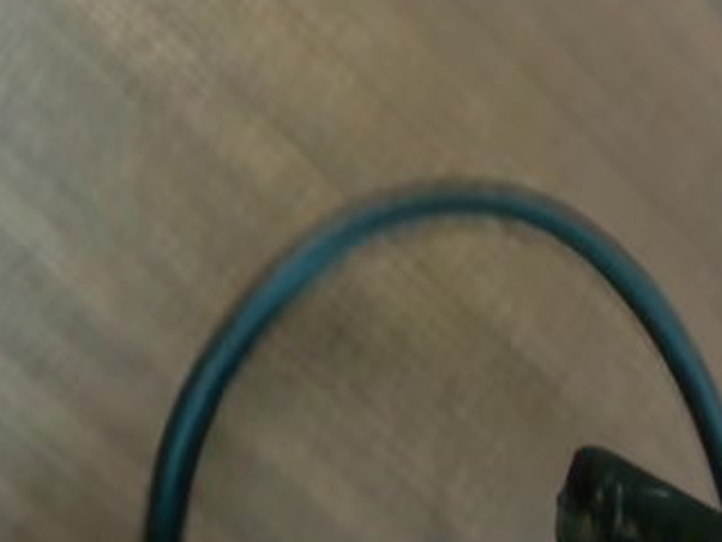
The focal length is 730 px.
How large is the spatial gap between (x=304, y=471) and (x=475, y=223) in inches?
2.95

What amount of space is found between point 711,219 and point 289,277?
0.15 metres

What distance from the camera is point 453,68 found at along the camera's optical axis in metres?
0.19

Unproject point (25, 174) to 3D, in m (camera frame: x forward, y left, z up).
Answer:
(0.119, 0.058, 0.017)

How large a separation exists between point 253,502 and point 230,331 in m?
0.03

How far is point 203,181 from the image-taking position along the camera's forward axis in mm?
140

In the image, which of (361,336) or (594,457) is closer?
(594,457)

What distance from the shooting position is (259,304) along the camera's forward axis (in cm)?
14.0

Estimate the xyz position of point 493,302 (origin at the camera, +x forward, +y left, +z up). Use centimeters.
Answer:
(17.7, -2.9, -0.7)

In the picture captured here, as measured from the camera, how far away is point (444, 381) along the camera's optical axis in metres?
0.16

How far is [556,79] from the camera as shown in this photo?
0.22 metres

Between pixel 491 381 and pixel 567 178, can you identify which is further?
pixel 567 178

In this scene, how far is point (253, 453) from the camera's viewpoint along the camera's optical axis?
0.13 m

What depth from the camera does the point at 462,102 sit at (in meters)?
0.19

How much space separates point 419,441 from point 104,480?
2.56 inches

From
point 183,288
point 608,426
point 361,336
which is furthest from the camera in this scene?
point 608,426

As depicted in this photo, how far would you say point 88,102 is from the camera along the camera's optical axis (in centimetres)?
12.9

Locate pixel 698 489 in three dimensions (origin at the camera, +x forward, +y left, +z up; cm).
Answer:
(20.0, -8.1, -5.3)

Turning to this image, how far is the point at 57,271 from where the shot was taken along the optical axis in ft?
0.39

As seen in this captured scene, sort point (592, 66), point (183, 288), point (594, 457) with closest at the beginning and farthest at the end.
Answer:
point (594, 457) → point (183, 288) → point (592, 66)

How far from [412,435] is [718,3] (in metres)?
0.21

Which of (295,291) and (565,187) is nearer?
(295,291)

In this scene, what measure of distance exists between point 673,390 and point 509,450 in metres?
0.06
